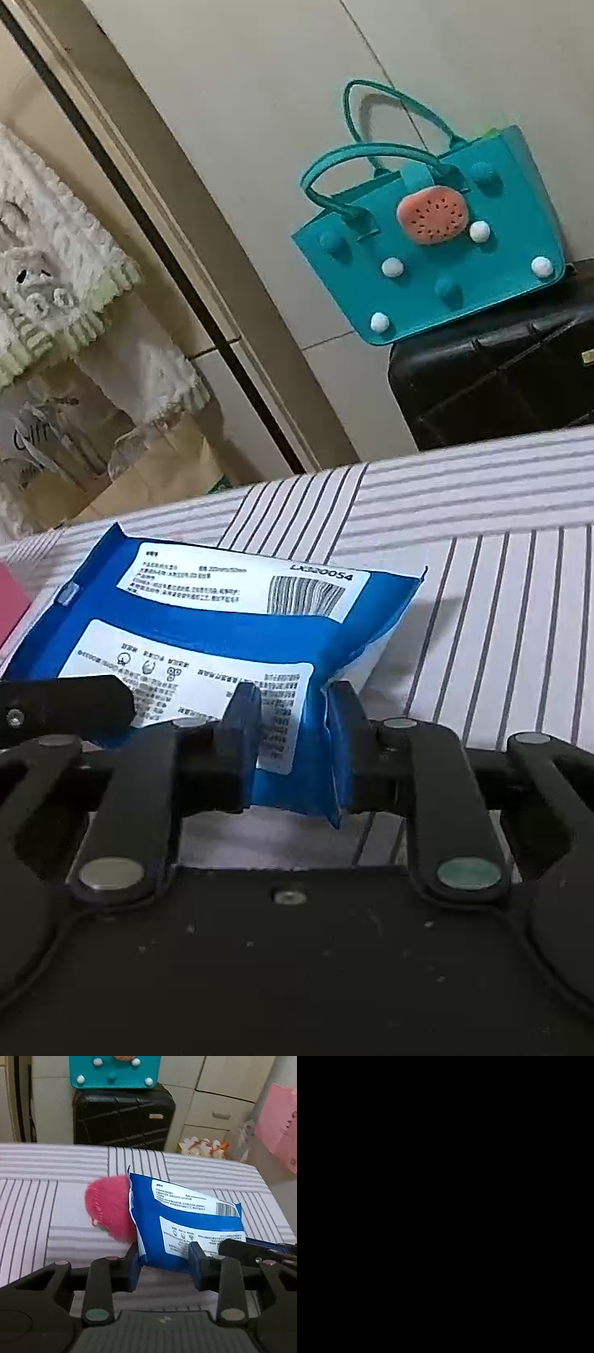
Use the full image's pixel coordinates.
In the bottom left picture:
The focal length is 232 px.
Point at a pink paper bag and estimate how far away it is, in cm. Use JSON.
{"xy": [290, 1132], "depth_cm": 73.7}
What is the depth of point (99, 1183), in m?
0.202
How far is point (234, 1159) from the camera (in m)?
1.107
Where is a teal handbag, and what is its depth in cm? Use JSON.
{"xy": [114, 1064], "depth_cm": 63.9}
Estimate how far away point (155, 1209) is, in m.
0.166
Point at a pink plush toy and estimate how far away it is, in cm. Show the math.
Pixel: (111, 1213)
Opposite edges: (104, 1176), (113, 1238)
Apparent size = √((113 - 104)² + (1238 - 1176)²) = 63 px
True size ≈ 5.5 cm
Depth = focal length · true size / apparent size = 232 · 5.5 / 63 = 20.3 cm
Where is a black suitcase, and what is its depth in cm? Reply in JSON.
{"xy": [123, 1120], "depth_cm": 74.4}
